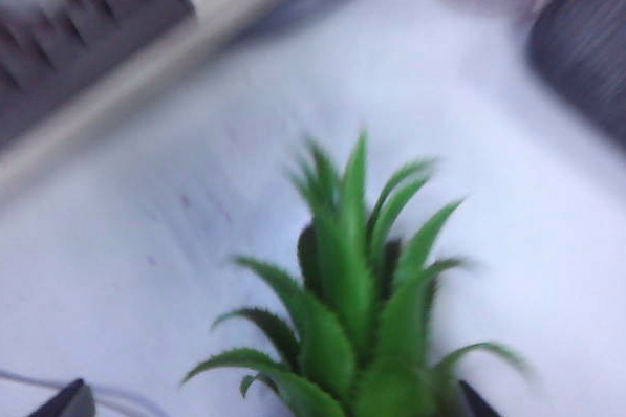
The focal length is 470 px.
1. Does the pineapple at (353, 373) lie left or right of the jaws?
right
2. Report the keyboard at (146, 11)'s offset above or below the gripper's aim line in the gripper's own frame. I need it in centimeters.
up 5
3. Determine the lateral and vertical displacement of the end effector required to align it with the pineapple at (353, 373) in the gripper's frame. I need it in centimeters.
right 2, down 3
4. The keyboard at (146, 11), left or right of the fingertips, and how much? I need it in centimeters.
left 7
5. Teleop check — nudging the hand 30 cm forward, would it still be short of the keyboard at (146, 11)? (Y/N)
N
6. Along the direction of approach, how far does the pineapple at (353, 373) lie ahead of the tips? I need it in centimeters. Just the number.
3
